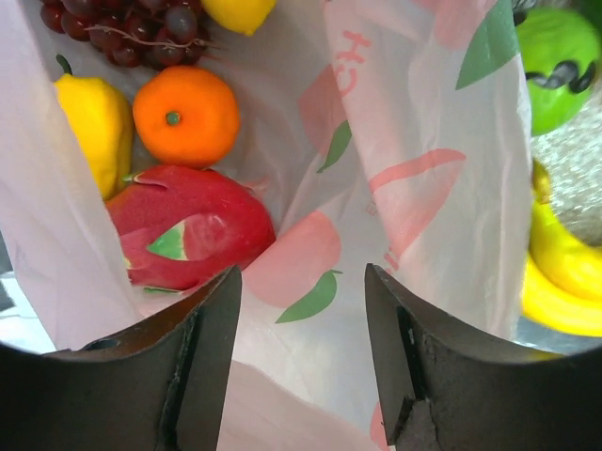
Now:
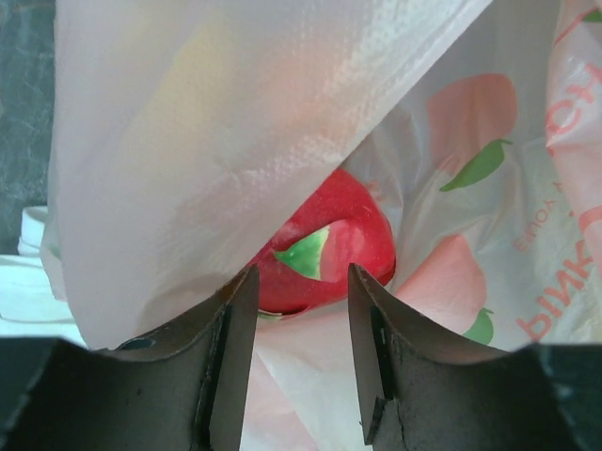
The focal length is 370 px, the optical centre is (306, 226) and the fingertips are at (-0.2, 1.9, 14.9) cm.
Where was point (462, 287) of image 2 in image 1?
[309, 254]
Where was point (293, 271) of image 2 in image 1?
[163, 256]
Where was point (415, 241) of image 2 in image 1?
[293, 215]
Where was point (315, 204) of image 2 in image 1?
[178, 205]
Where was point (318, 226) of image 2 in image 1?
[176, 222]
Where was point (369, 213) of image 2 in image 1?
[226, 204]
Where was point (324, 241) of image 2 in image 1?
[182, 232]
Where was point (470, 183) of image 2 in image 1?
[332, 163]
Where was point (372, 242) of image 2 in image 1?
[232, 225]
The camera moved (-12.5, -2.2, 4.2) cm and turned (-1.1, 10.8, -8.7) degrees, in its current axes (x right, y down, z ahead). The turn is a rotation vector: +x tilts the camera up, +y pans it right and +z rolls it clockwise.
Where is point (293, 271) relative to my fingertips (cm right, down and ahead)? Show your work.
Match in image 1: (163, 256)
Lens distortion: small
Corrected for the turn = (163, 256) rotated by (1.1, -10.8, 8.7) degrees = (73, 222)
Parallax in x = 73 - 293 = -220 px
Pixels from centre = 73 - 306 = -233 px
Depth = (focal length * move right - pixels from centre * move ahead) / parallax = (370 * (-12.5) - (-233) * 4.2) / (-220) = (-4625 - (-978.6)) / (-220) = -3646.4 / (-220) = 16.6 cm
Right of the camera = (x - centre x) * depth / focal length = (293 - 306) * 16.6 / 370 = -0.6 cm
Down from the camera = (y - centre y) * depth / focal length = (271 - 226) * 16.6 / 370 = 2.0 cm
Offset = (right, down, depth) - fingertips = (-0.6, 2.0, 16.6) - (-0.2, 1.9, 14.9) = (-0.4, 0.1, 1.7) cm
Would closing now pinch that exact spot? maybe
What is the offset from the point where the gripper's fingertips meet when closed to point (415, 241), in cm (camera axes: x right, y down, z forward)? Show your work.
Match in image 1: (293, 215)
Lens distortion: small
Corrected for the turn = (293, 215) rotated by (1.1, -10.8, 8.7) degrees = (225, 200)
Parallax in x = 225 - 415 = -190 px
Pixels from centre = 225 - 306 = -81 px
Depth = (focal length * move right - pixels from centre * move ahead) / parallax = (370 * (-12.5) - (-81) * 4.2) / (-190) = (-4625 - (-340.2)) / (-190) = -4284.8 / (-190) = 22.6 cm
Right of the camera = (x - centre x) * depth / focal length = (415 - 306) * 22.6 / 370 = 6.7 cm
Down from the camera = (y - centre y) * depth / focal length = (241 - 226) * 22.6 / 370 = 0.9 cm
Offset = (right, down, depth) - fingertips = (6.7, 0.9, 22.6) - (-0.2, 1.9, 14.9) = (6.9, -1.0, 7.7) cm
Would closing now pinch that exact spot? no
